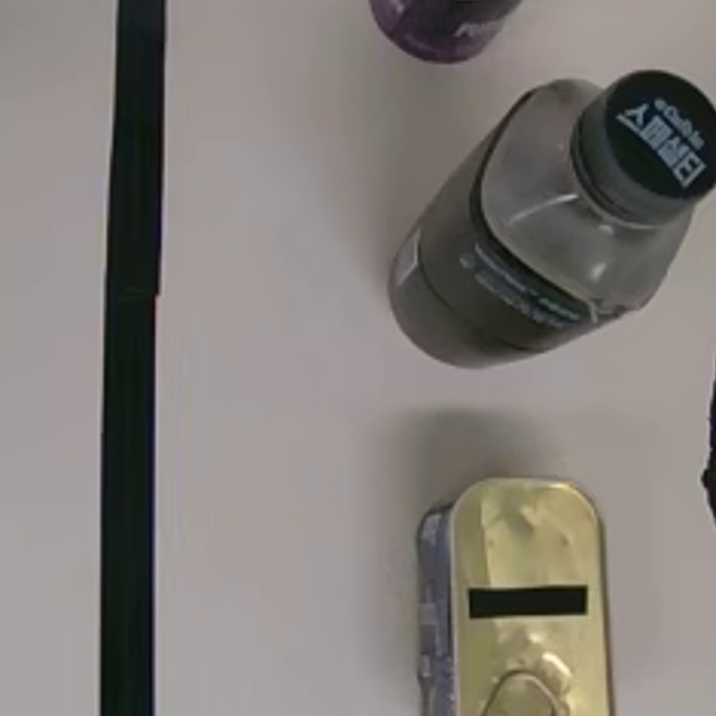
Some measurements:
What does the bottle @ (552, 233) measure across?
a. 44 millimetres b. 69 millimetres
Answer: b
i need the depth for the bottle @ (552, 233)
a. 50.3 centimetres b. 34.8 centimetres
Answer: b
